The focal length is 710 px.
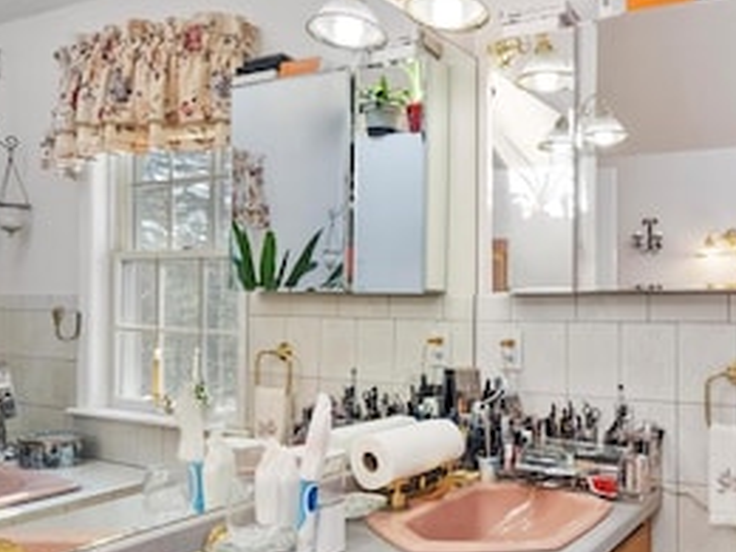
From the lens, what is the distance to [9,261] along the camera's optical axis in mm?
1234

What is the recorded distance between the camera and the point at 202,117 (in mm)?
1484

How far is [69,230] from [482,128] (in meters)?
1.23

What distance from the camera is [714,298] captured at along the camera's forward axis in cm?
168

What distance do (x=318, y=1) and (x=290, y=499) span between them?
1103 mm

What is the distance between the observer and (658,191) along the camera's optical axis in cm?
172

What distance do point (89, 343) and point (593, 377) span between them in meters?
1.21

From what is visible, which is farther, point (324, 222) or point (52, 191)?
point (324, 222)

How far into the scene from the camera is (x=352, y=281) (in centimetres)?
188

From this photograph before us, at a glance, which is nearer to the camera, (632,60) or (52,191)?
(52,191)

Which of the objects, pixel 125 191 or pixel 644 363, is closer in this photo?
pixel 125 191

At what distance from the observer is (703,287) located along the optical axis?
5.31 feet

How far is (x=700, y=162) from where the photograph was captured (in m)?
1.66

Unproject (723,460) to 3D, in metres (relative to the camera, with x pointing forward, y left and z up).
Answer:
(1.58, -0.88, -0.46)

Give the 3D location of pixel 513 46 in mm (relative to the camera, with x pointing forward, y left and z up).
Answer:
(2019, -435, 651)

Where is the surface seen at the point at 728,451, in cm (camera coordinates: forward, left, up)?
(158, -89, -43)

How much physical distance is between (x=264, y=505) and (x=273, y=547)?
0.08 m

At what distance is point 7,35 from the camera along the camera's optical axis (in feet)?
4.09

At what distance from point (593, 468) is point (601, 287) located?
1.56 ft

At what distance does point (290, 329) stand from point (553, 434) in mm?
760

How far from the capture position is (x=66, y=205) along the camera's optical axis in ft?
4.27
